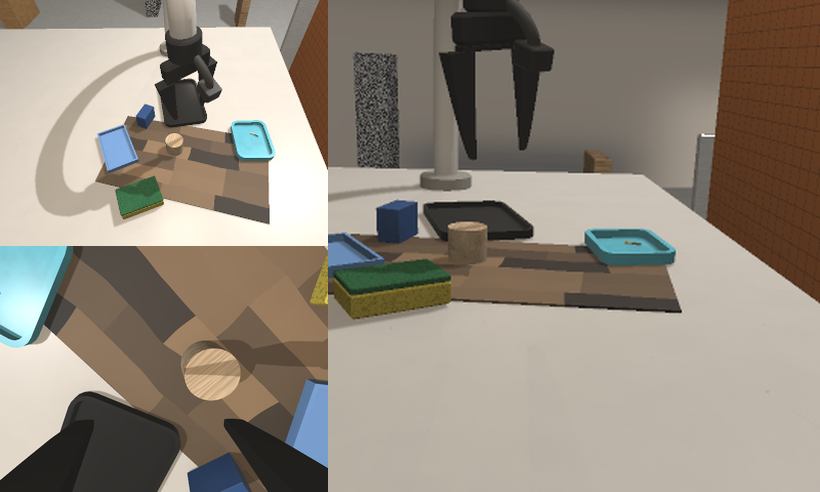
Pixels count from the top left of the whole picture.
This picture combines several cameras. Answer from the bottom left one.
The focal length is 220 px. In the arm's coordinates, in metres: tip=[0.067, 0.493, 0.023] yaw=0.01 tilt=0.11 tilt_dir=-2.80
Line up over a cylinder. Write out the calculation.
Cylinder: at (209, 370)
Where the gripper would land: (160, 361)
Gap right in the image: about 0.039 m
Gap up in the image: about 0.004 m
Image right, in the arm's axes = (cos(yaw), sin(yaw)) = (cos(0.01), sin(0.01)) = (1.000, 0.010)
Image up, in the arm's axes = (-sin(yaw), cos(yaw)) = (-0.010, 1.000)
Move = gap right * image right + gap up * image up = 0.039 * (1.000, 0.010) + 0.004 * (-0.010, 1.000) = (0.039, 0.004) m
Goal = tip + move = (0.067, 0.493) + (0.039, 0.004) = (0.106, 0.497) m
Distance to move = sqrt(0.039^2 + 0.004^2) = 0.039 m
Lined up to begin with (within 0.02 m)? 0.039 >= 0.02, so no
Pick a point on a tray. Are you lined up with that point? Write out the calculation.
Tray: at (122, 446)
Where the gripper would land: (160, 361)
Gap right in the image: about -0.039 m
Gap up in the image: about -0.096 m
Image right, in the arm's axes = (cos(yaw), sin(yaw)) = (cos(0.01), sin(0.01)) = (1.000, 0.010)
Image up, in the arm's axes = (-sin(yaw), cos(yaw)) = (-0.010, 1.000)
Move = gap right * image right + gap up * image up = -0.039 * (1.000, 0.010) + (-0.096) * (-0.010, 1.000) = (-0.038, -0.096) m
Goal = tip + move = (0.067, 0.493) + (-0.038, -0.096) = (0.029, 0.397) m
Distance to move = sqrt((-0.038)^2 + (-0.096)^2) = 0.103 m
Lined up (within 0.02 m)? 0.103 >= 0.02, so no
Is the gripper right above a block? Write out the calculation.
Block: at (218, 476)
Where the gripper would land: (160, 361)
Gap right in the image: about 0.059 m
Gap up in the image: about -0.109 m
Image right, in the arm's axes = (cos(yaw), sin(yaw)) = (cos(0.01), sin(0.01)) = (1.000, 0.010)
Image up, in the arm's axes = (-sin(yaw), cos(yaw)) = (-0.010, 1.000)
Move = gap right * image right + gap up * image up = 0.059 * (1.000, 0.010) + (-0.109) * (-0.010, 1.000) = (0.060, -0.108) m
Goal = tip + move = (0.067, 0.493) + (0.060, -0.108) = (0.127, 0.385) m
Distance to move = sqrt(0.060^2 + (-0.108)^2) = 0.124 m
Lined up (within 0.02 m)? 0.124 >= 0.02, so no
